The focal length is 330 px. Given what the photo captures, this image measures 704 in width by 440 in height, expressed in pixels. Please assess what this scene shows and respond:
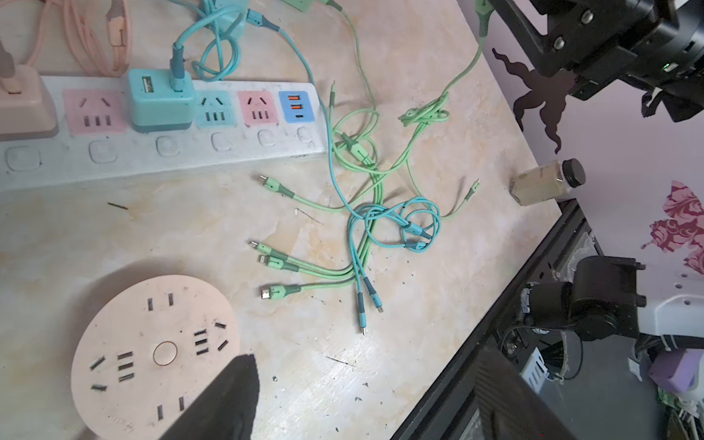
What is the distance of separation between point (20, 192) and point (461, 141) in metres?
0.520

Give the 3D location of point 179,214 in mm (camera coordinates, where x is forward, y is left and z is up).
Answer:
(293, 149, 6)

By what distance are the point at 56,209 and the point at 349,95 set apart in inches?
12.33

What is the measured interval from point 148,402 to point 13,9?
30.1 centimetres

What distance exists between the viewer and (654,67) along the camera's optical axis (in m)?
0.210

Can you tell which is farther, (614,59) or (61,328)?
(61,328)

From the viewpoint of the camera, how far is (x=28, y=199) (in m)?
0.241

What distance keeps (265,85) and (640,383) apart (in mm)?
861

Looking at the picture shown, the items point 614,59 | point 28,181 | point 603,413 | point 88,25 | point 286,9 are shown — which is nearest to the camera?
point 614,59

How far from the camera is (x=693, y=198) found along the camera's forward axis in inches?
22.84

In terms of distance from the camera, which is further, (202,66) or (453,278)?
(453,278)

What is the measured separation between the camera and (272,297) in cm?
31.3

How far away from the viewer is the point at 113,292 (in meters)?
0.260

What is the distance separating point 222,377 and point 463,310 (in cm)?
41.7

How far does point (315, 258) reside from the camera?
1.160 ft

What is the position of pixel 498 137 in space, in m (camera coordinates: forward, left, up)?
(0.603, -0.278, 0.148)

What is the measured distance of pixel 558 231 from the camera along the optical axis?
63.3cm

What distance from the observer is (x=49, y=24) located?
267 millimetres

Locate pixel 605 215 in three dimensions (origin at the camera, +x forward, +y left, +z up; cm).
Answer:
(69.2, -54.4, 1.0)

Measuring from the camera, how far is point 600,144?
0.646 m

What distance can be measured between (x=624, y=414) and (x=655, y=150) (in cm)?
45.4

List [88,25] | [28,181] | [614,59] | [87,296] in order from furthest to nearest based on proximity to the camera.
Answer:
1. [88,25]
2. [87,296]
3. [28,181]
4. [614,59]

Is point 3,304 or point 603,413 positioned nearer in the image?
point 3,304
